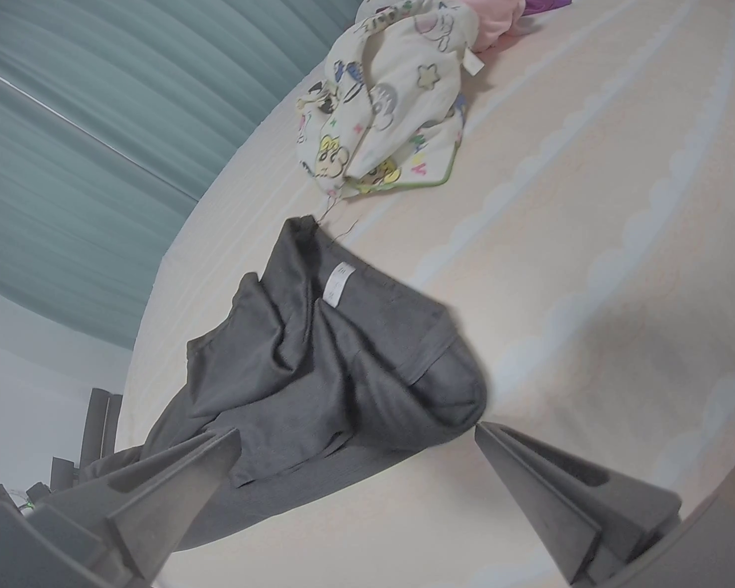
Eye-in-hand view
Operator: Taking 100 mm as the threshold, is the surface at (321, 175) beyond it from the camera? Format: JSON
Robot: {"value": true}
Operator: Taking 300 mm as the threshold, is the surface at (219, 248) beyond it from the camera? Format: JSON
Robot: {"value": true}
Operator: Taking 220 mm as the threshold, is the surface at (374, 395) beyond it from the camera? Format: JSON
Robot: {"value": false}
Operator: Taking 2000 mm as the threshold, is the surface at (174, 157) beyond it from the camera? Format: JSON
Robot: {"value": false}
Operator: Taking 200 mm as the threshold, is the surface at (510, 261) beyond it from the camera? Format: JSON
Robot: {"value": false}
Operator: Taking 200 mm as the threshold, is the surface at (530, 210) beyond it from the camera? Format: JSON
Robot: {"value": false}
